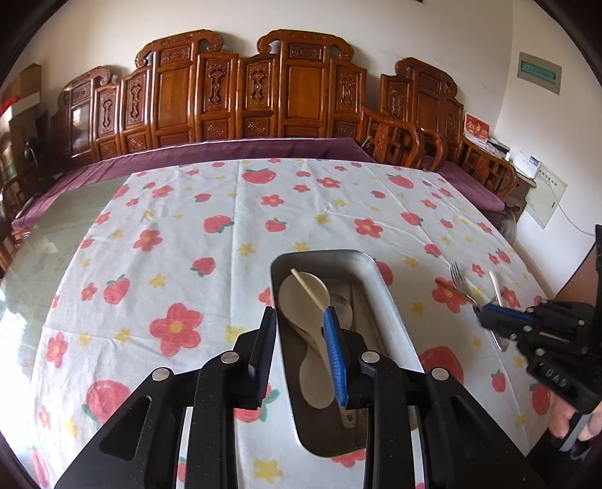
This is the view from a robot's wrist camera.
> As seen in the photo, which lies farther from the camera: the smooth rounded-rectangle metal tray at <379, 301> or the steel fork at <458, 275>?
The steel fork is farther.
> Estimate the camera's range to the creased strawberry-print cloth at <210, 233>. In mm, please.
That's 354 mm.
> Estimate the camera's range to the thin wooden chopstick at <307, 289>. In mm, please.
It's 243 mm away.
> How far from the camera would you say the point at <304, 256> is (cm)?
That's 26 cm.
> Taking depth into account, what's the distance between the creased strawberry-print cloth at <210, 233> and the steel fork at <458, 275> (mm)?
Around 424 mm, point to point.
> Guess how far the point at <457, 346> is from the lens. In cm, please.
Somewhere near 24 cm.
